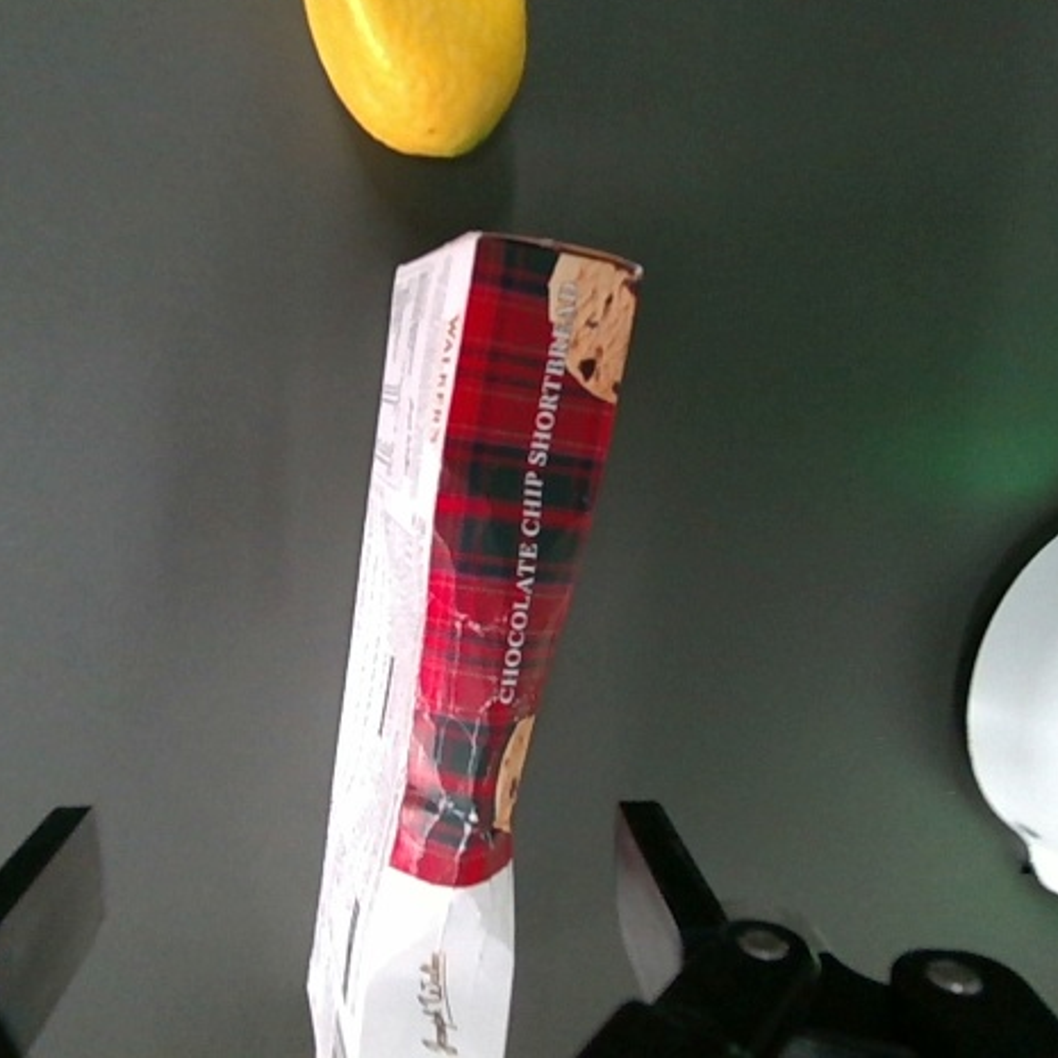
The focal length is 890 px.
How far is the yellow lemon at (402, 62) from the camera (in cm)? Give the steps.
Real size: about 5.3 cm
Edge pixels: (321, 62), (524, 62)
Size in the image = 524 - 321 = 203 px
Depth = focal length * real size / size in the image = 890 * 5.3 / 203 = 23.2 cm
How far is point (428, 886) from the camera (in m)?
0.20
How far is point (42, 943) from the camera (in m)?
0.12
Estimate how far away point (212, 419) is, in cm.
25.9
